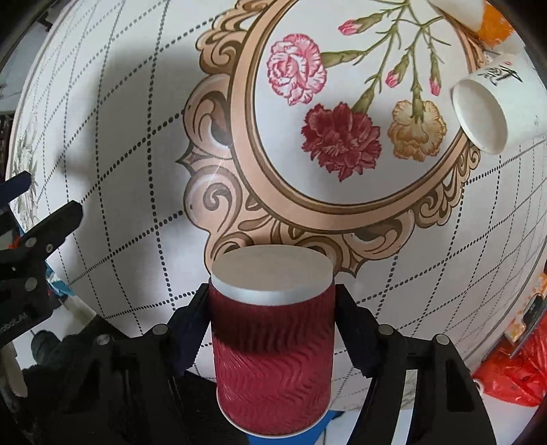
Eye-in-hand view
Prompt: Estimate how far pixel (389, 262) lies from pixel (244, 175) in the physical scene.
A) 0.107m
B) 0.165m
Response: A

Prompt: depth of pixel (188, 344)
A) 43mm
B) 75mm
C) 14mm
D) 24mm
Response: B

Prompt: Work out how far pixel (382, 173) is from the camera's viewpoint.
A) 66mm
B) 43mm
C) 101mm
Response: C

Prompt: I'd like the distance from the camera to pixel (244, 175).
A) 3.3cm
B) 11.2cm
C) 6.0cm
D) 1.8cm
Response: B

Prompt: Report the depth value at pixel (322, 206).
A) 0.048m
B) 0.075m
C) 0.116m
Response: C

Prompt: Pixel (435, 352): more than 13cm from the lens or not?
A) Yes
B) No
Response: B

